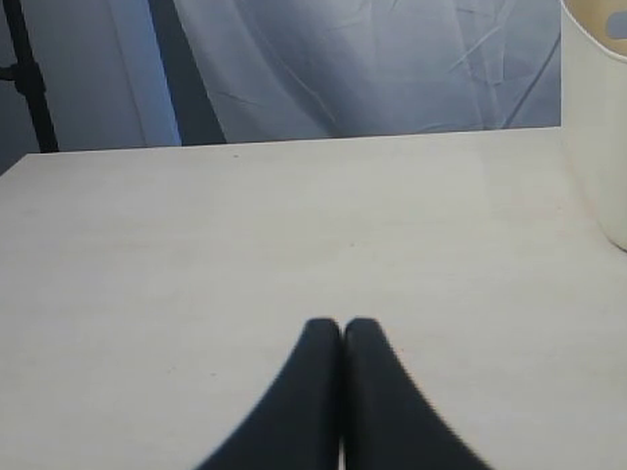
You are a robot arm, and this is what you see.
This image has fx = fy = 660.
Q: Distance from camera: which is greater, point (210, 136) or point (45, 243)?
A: point (210, 136)
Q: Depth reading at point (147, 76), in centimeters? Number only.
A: 108.5
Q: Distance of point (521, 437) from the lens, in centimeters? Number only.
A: 34.8
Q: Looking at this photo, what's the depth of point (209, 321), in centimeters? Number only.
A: 46.5
